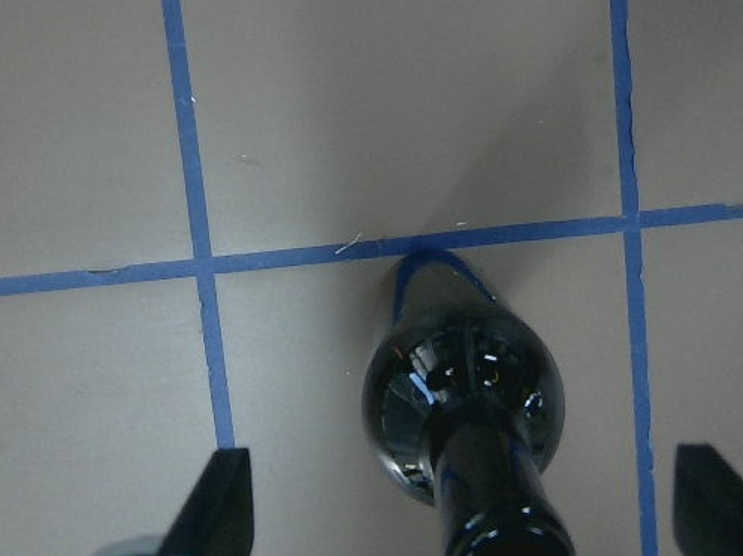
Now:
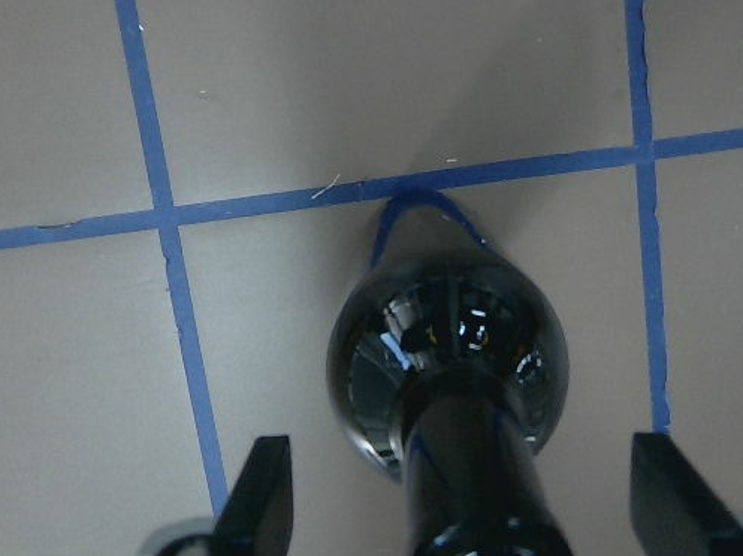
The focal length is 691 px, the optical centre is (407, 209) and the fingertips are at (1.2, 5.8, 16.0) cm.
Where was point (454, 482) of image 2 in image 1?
[476, 491]
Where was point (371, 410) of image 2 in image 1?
[401, 437]
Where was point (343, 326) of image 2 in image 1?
[376, 367]
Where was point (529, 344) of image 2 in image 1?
[533, 385]
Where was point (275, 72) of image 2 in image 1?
[308, 142]
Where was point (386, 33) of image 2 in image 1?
[407, 112]
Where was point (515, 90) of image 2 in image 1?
[518, 164]
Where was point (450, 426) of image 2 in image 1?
[471, 448]
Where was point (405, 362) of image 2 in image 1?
[431, 397]
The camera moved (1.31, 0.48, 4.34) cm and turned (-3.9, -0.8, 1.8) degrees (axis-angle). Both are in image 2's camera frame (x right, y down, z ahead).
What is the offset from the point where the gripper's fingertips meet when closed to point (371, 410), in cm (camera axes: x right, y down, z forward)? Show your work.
Same point in image 1: (401, 437)
Lens distortion: small
With the camera's turn undone = (401, 437) rotated by (3.9, 0.8, -1.8) degrees = (417, 386)
Shift in x = 417 − 371 = 46 px
Pixels from centre = 417 − 407 = 10 px
Depth = (focal length × move right − pixels from centre × move ahead) / shift = (691 × 1.31 − 10 × 4.34) / 46 = (905.21 − 43.4) / 46 = 861.81 / 46 = 18.7 cm
Right of the camera = (x − centre x) × depth / focal length = (371 − 407) × 18.7 / 691 = -1.0 cm
Down from the camera = (y − centre y) × depth / focal length = (410 − 209) × 18.7 / 691 = 5.4 cm
From the fingertips = (right, down, depth) − fingertips = (-1.0, 5.4, 18.7) − (1.2, 5.8, 16.0) = (-2.2, -0.4, 2.7) cm
Is that point where the fingertips would close? no
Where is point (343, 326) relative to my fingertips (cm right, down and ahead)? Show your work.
Same point in image 1: (376, 367)
Lens distortion: small
With the camera's turn undone = (376, 367) rotated by (3.9, 0.8, -1.8) degrees = (390, 319)
Shift in x = 390 − 343 = 47 px
Pixels from centre = 390 − 407 = -17 px
Depth = (focal length × move right − pixels from centre × move ahead) / shift = (691 × 1.31 − (-17) × 4.34) / 47 = (905.21 − (-73.78)) / 47 = 978.99 / 47 = 20.8 cm
Right of the camera = (x − centre x) × depth / focal length = (343 − 407) × 20.8 / 691 = -1.9 cm
Down from the camera = (y − centre y) × depth / focal length = (326 − 209) × 20.8 / 691 = 3.5 cm
From the fingertips = (right, down, depth) − fingertips = (-1.9, 3.5, 20.8) − (1.2, 5.8, 16.0) = (-3.1, -2.3, 4.8) cm
Is that point where the fingertips would close? no
